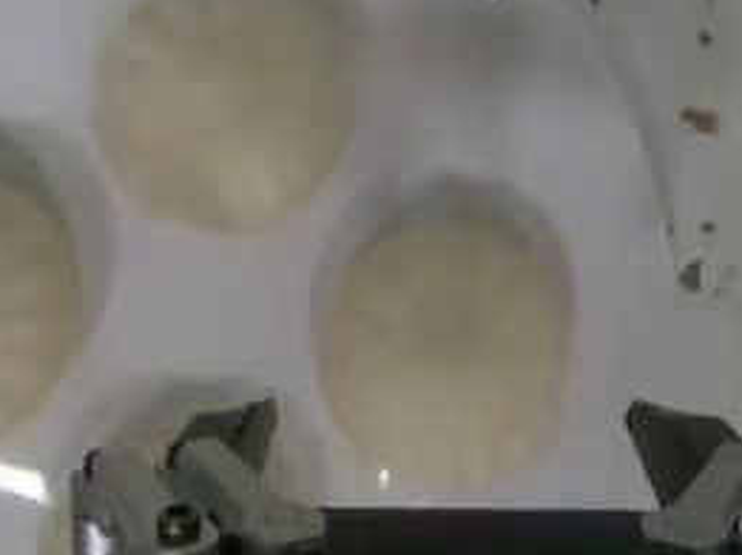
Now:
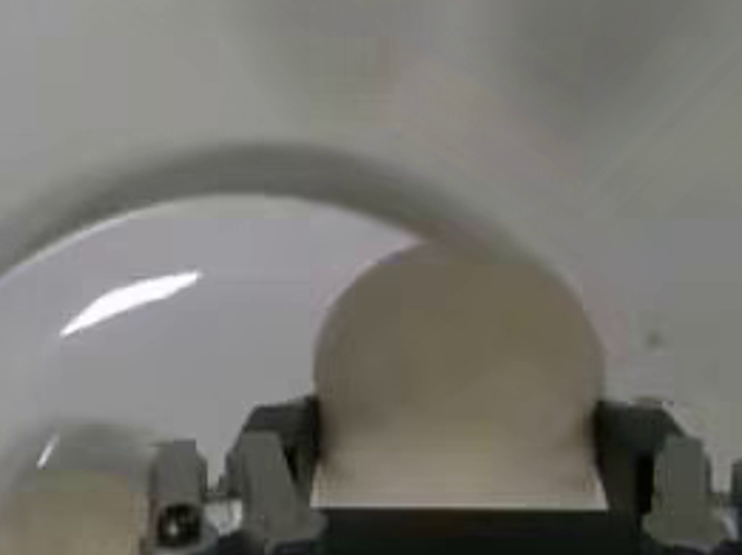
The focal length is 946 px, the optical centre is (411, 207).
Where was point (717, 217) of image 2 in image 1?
out of view
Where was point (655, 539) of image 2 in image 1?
on the gripper
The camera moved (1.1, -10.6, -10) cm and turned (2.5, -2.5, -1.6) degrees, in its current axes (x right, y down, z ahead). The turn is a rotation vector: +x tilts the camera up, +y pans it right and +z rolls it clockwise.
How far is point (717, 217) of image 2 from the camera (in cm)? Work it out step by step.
Match in image 1: out of view, so can't triangulate
Depth by eye: about 44.5 cm
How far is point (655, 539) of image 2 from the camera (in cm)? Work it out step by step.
Match in image 1: it moves with the camera, so can't triangulate
Depth by eye: about 15.1 cm
